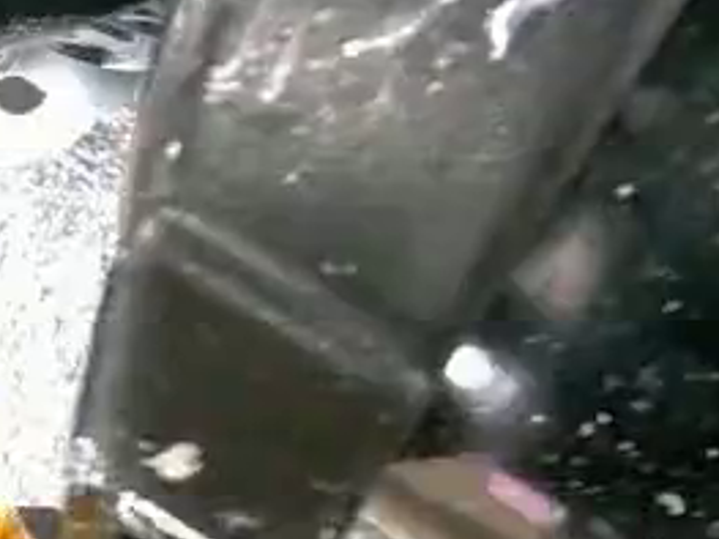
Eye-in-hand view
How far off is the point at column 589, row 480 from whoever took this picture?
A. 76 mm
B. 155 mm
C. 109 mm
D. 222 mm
A. 76 mm
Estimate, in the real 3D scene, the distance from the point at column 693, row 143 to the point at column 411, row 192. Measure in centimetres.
1.3 cm.
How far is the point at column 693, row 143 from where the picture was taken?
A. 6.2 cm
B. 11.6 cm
A. 6.2 cm
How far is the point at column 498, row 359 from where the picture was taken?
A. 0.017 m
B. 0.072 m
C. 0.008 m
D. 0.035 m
B. 0.072 m
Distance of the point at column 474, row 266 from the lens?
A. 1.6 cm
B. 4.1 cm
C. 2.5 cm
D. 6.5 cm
D. 6.5 cm
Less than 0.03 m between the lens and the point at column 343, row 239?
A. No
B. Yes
A. No
